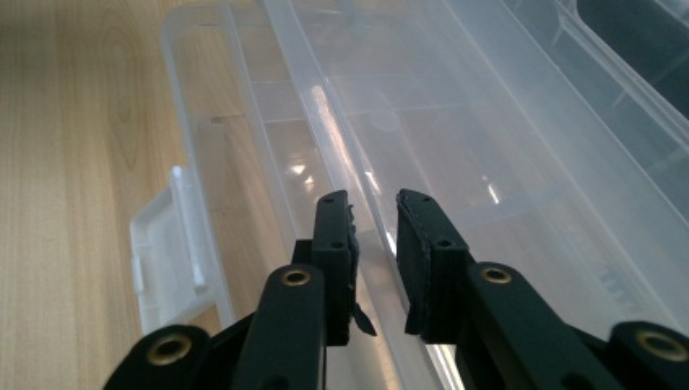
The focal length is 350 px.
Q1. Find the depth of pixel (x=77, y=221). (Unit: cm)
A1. That's 23.8 cm.

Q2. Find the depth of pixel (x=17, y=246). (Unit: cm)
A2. That's 22.1 cm.

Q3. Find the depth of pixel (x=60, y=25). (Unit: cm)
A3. That's 32.7 cm.

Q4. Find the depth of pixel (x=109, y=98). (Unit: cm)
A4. That's 29.6 cm.

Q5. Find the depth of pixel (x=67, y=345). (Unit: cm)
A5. That's 20.1 cm.

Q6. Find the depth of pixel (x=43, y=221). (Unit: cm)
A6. That's 23.3 cm.

